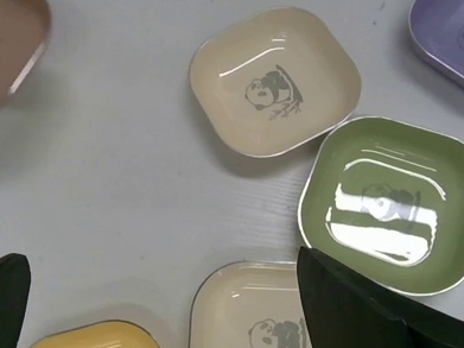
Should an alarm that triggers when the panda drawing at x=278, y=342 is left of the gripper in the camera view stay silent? Yes
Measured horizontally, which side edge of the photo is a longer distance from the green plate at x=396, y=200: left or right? Left
